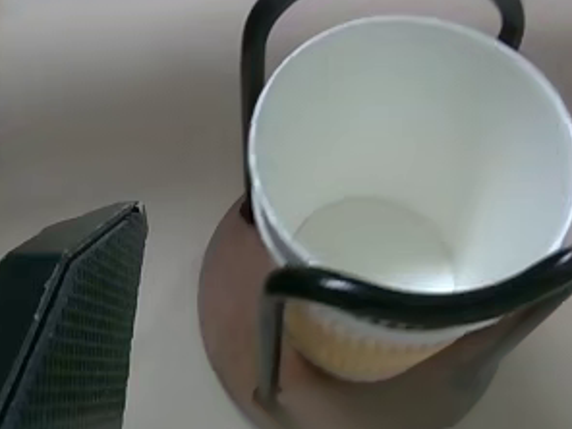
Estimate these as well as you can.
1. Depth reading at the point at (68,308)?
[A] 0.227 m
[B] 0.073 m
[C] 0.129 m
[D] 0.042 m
B
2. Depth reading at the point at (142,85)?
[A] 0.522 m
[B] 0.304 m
B
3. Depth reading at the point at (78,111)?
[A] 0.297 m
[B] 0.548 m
A
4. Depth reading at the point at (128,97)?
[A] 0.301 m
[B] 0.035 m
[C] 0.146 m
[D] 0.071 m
A
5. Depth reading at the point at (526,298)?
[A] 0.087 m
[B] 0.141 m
B
